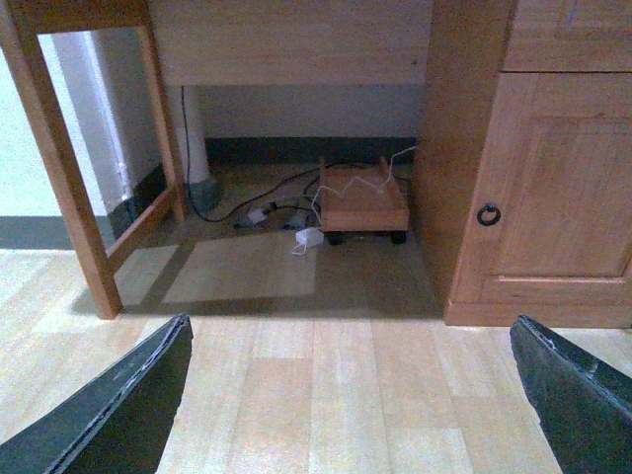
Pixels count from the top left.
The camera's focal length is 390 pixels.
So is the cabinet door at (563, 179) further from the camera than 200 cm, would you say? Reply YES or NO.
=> NO
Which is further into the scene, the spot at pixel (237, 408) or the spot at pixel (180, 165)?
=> The spot at pixel (180, 165)
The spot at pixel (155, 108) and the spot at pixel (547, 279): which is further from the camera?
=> The spot at pixel (155, 108)
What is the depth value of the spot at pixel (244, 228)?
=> 123.5 cm
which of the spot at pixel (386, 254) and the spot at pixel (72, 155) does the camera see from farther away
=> The spot at pixel (386, 254)
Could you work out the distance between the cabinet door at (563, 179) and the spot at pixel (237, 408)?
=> 70.9 cm
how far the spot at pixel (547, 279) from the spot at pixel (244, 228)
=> 83.2 cm
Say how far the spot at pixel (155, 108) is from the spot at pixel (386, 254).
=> 76.8 cm
